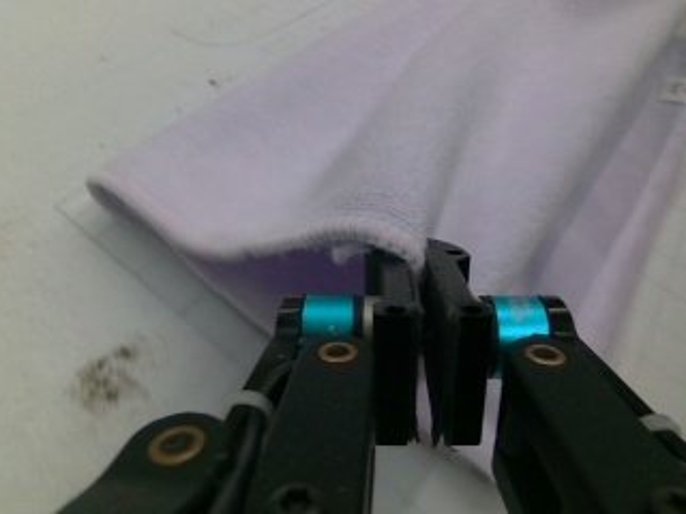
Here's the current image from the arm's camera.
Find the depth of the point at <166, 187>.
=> The depth is 6.8 inches.
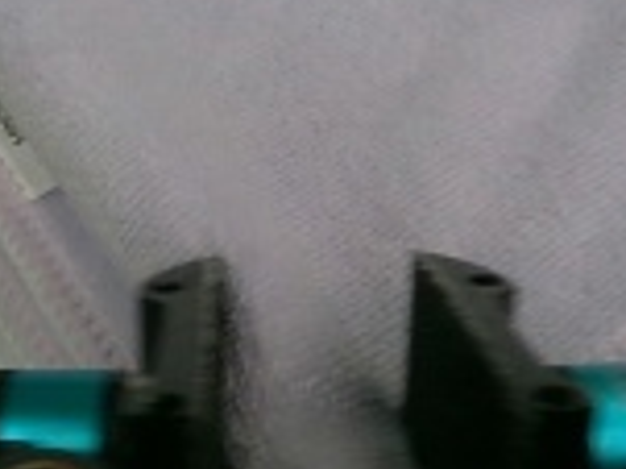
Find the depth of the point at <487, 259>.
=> The depth is 4.5 inches.
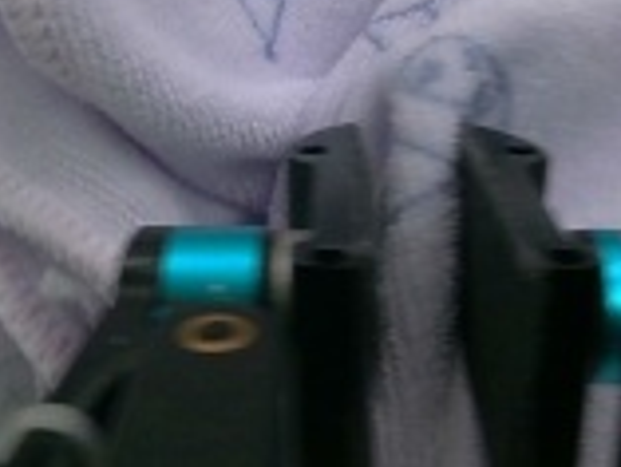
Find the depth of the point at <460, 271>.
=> The depth is 3.8 inches.
